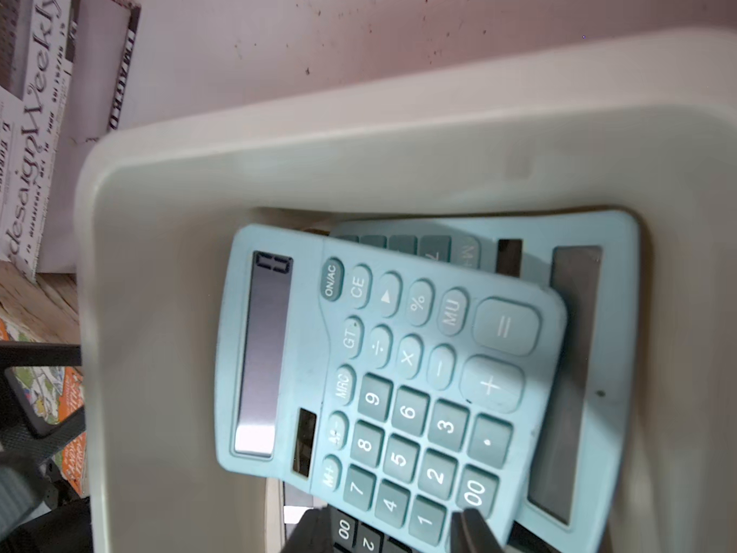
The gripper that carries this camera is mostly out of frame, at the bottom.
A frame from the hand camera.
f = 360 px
If I want the fingers aimed exactly at the light blue calculator near (388,359), how do I shift them without going forward, in meters? Reply in plain English.
Answer: Slide 0.005m to the left and 0.004m up.
Is the gripper going to be short of the light blue calculator near (388,359) even after moving 0.057m in the direction it points?
Answer: yep
